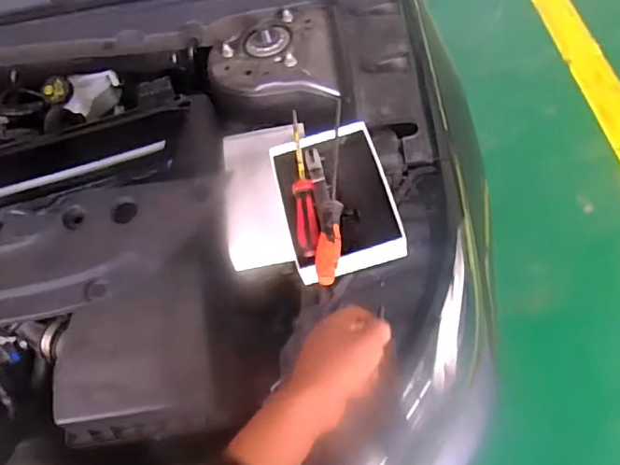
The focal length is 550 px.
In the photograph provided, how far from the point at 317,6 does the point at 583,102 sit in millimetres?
1199

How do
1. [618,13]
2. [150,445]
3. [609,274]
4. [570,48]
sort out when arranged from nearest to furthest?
[150,445] → [609,274] → [570,48] → [618,13]

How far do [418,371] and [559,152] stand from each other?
1.205m

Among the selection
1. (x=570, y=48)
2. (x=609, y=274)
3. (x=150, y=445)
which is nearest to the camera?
(x=150, y=445)

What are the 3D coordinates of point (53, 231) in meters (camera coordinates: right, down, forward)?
(-0.338, -0.002, 0.720)

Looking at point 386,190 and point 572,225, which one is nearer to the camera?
point 386,190

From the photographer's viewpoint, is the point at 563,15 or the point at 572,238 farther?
the point at 563,15

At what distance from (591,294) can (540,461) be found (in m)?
0.457

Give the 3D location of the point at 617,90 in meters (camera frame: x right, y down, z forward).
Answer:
(0.978, -0.453, 1.737)

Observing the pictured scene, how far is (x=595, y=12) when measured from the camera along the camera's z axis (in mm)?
2182

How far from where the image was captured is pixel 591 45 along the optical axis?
6.041 feet

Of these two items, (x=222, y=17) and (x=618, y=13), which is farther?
(x=618, y=13)

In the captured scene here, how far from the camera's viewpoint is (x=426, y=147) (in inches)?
30.60

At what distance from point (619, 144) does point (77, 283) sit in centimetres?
161.9

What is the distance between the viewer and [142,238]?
0.721m

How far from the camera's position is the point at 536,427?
130.9 cm

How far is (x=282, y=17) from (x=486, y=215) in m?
0.466

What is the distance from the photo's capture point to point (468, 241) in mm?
778

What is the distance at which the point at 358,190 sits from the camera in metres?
0.733

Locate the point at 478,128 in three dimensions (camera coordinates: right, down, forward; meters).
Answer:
(0.521, -0.322, 1.688)

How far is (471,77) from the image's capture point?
69.40 inches

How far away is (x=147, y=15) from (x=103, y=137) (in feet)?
1.116

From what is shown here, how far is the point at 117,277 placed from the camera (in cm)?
70.2
